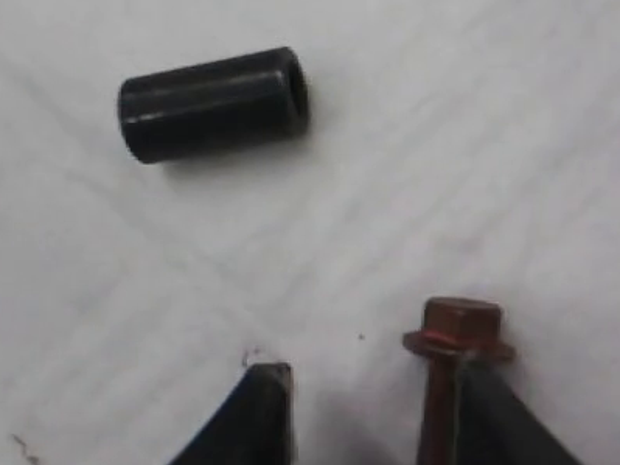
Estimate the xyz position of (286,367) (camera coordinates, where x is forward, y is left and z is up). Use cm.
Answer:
(11.8, 0.4, -2.1)

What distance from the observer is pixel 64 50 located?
174mm

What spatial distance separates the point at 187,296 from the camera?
0.530 ft

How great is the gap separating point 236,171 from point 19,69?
0.06m

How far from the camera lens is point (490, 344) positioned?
134mm

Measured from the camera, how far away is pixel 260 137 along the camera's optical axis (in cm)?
14.7

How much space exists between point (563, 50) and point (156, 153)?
8.2 cm

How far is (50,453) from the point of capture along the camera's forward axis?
0.547ft

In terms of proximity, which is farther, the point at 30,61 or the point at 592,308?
the point at 30,61

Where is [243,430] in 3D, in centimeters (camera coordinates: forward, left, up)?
(9.4, 0.8, -2.4)

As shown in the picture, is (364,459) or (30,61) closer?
(364,459)

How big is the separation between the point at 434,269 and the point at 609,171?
0.126ft

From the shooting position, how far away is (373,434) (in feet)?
0.49

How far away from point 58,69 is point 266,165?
5.4cm

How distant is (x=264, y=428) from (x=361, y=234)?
0.210 ft

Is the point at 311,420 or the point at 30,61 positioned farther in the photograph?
the point at 30,61

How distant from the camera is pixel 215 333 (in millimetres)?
159

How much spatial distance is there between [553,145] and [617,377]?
45 mm

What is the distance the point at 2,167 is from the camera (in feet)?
0.58

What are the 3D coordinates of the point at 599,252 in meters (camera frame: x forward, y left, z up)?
(0.140, -0.055, -0.004)

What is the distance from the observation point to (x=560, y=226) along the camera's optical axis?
5.60 inches
